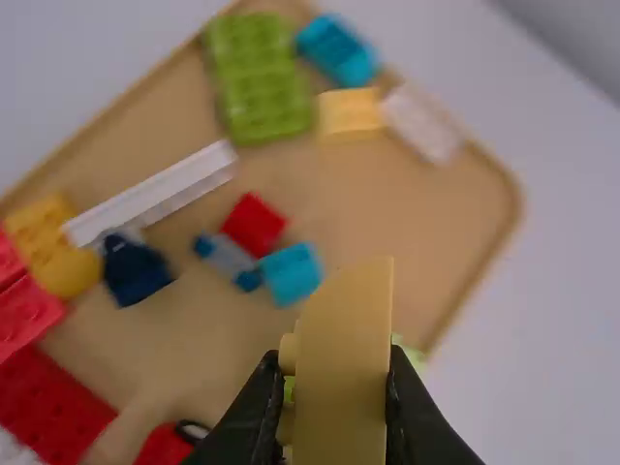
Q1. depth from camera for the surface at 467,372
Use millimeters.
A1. approximately 259 millimeters

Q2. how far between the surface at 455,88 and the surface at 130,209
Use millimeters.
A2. approximately 260 millimeters

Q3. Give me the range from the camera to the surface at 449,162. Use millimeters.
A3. approximately 287 millimeters

